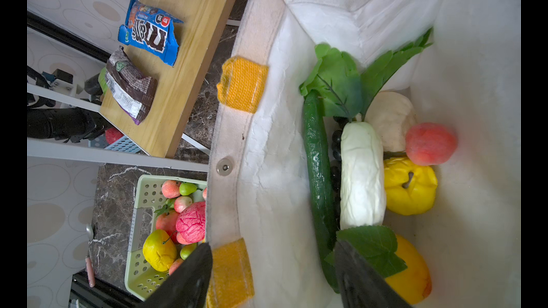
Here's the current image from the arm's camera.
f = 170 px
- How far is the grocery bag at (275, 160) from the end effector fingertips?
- ~4.1in.
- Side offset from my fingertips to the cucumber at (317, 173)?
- Right: 2.1in.
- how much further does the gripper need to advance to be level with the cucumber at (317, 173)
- ~4.4in.
